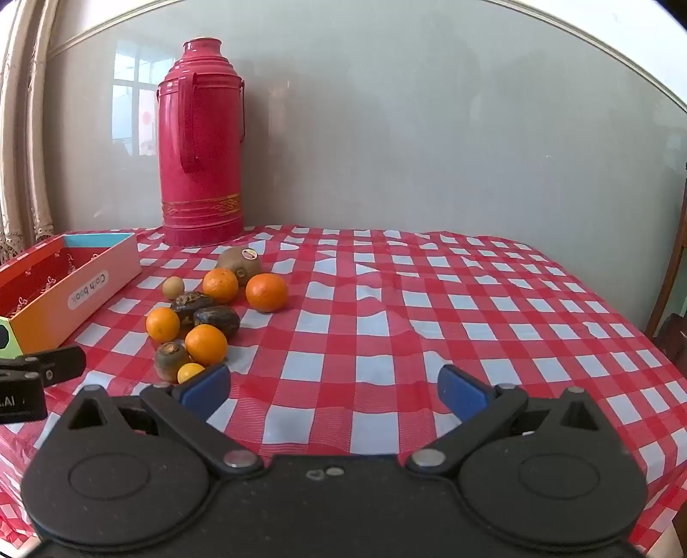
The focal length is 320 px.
Prompt: From where this photo was taken, how far away is the spot at pixel (548,89)? Roughly is fine. Say it as you would aloud.
Response: Forty-five centimetres

Prompt: Is the spot at pixel (253,189) more remote from the camera than the spot at pixel (380,341)? True or false?
Response: True

Prompt: please estimate depth for the spot at pixel (218,443)
Roughly is fine. Say it as you would aloud.
Response: Six centimetres

